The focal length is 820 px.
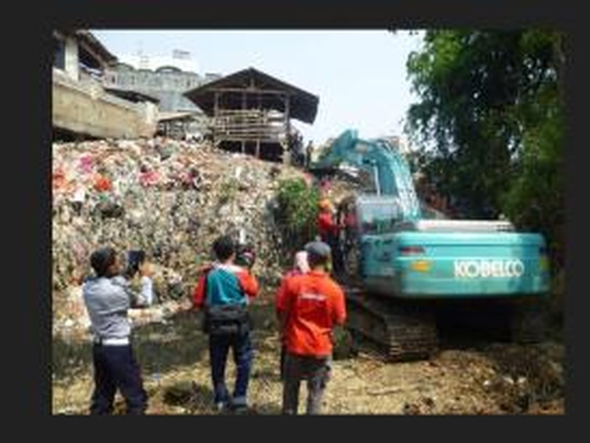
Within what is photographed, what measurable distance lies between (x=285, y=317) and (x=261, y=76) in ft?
86.5

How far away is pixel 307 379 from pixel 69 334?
7.31m

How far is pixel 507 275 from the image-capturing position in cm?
971

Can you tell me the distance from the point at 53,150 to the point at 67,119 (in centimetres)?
375

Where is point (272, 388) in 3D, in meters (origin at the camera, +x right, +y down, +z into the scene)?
(-0.26, 1.88, 9.29)

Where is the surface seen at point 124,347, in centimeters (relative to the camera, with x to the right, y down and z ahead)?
(-145, 107, 698)

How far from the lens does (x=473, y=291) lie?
956cm

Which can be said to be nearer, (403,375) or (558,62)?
(403,375)

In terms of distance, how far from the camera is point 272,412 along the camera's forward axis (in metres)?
8.21

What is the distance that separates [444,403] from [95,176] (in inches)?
552

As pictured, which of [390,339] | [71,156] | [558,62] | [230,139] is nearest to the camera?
[390,339]

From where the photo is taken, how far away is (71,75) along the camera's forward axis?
33228 millimetres

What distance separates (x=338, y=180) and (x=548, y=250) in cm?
1396

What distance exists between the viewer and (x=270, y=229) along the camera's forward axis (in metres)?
21.6

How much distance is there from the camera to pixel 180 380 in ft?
31.4

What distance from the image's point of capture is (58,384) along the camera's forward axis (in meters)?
9.73

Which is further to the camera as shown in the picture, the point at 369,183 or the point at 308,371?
the point at 369,183

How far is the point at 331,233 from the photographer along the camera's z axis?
1494 cm

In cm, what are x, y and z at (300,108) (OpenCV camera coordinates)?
(23, -480, 3491)

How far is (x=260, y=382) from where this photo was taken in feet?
31.3

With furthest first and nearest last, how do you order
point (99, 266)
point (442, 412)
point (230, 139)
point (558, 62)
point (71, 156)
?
point (230, 139) → point (71, 156) → point (558, 62) → point (442, 412) → point (99, 266)

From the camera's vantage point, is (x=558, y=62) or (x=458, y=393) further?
(x=558, y=62)

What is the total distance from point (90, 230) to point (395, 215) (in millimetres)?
8658
